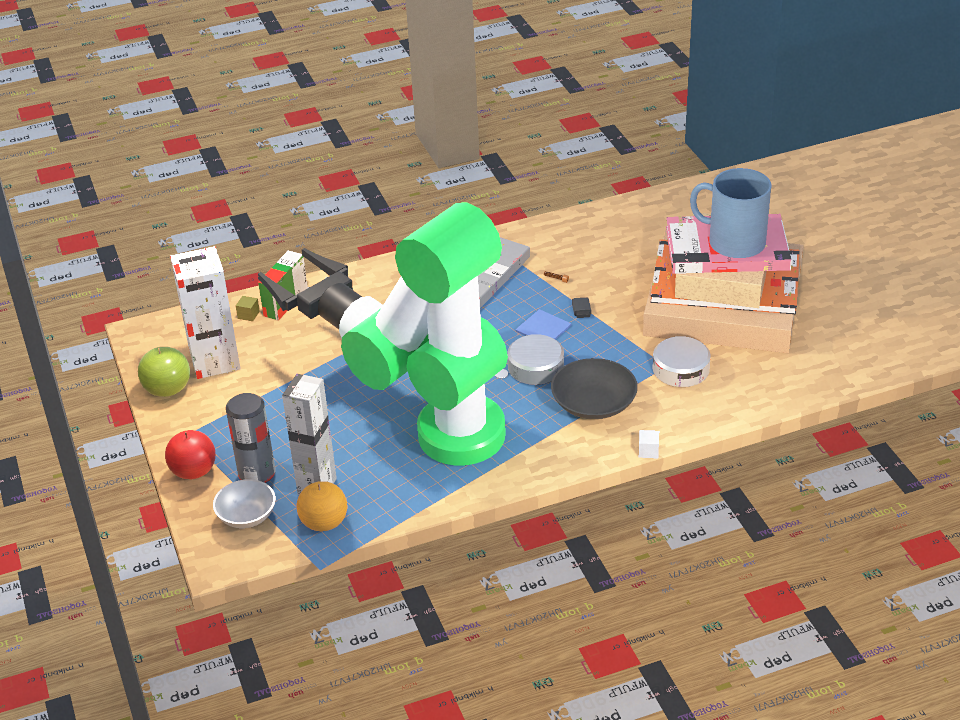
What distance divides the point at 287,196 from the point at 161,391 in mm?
1962

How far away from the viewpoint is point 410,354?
2.223m

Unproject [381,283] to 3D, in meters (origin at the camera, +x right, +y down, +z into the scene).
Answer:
(-0.160, -0.124, 2.596)

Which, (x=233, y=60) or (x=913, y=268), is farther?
(x=233, y=60)

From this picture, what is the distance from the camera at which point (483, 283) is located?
8.375 ft

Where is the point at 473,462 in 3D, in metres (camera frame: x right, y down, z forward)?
(-0.009, 0.145, 2.257)

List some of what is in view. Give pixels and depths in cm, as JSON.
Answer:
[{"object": "box", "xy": [206, 312], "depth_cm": 235.8}, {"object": "can", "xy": [681, 361], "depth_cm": 236.4}]

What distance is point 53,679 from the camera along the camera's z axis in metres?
3.048

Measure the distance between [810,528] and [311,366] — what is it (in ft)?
4.245

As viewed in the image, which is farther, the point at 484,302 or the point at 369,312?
the point at 484,302

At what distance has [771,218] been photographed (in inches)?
97.82

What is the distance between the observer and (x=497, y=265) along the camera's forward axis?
101.89 inches

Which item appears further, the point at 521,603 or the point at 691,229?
the point at 521,603

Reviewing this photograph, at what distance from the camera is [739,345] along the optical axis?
243.5 cm

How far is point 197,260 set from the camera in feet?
7.687

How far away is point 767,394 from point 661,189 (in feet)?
1.813

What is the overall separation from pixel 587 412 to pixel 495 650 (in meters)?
0.881

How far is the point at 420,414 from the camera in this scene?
7.541 feet
